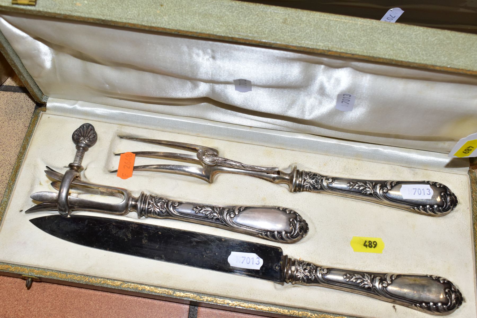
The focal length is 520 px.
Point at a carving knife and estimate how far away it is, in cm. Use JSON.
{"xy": [247, 261], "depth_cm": 36.8}
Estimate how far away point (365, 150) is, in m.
0.413
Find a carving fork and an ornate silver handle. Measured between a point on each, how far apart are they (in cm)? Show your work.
Carving fork: at (304, 179), depth ≈ 39.4 cm
Ornate silver handle: at (229, 218), depth ≈ 37.9 cm
Offset in the image plane ≈ 6.3 cm
Depth offset = 39.4 - 37.9 = 1.5 cm
Distance = √(offset in the image plane² + depth offset²) = √(6.3² + 1.5²) = 6.5 cm
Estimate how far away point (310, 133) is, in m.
0.414
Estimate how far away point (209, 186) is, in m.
0.405
